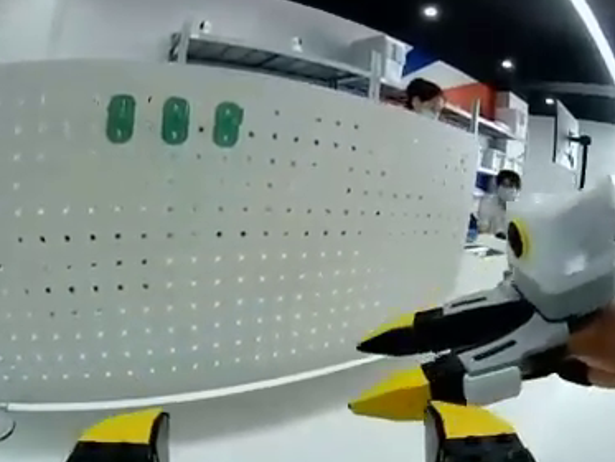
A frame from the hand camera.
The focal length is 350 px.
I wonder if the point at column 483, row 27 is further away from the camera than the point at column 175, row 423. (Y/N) Y
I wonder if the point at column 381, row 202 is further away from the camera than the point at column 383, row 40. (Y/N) N
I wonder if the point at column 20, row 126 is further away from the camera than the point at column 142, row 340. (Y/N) N
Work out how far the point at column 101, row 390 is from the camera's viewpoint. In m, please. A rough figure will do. It's about 0.31 m away.
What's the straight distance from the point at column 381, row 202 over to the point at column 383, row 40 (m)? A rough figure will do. Best guess: 2.79 m.
